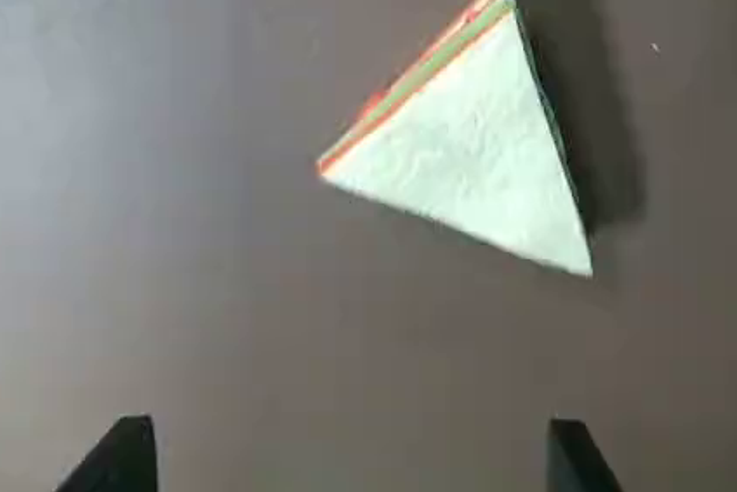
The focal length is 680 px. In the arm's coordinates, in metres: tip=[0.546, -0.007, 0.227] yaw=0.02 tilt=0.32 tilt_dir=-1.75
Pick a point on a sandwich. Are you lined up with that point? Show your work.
Sandwich: at (461, 138)
Going straight down, the gripper lands at: (400, 154)
Error right in the picture ≈ 0.028 m
Error up in the picture ≈ 0.007 m
Picture right, in the arm's axes = (cos(yaw), sin(yaw)) = (cos(0.02), sin(0.02)) = (1.000, 0.020)
Picture up, in the arm's axes = (-sin(yaw), cos(yaw)) = (-0.020, 1.000)
Move = error right × picture right + error up × picture up = 0.028 × (1.000, 0.020) + 0.007 × (-0.020, 1.000) = (0.028, 0.008) m
Goal = tip + move = (0.546, -0.007) + (0.028, 0.008) = (0.574, 0.001) m
Distance to move = √(0.028² + 0.008²) = 0.029 m
Lined up (within 0.02 m)? 0.029 ≥ 0.02, so no
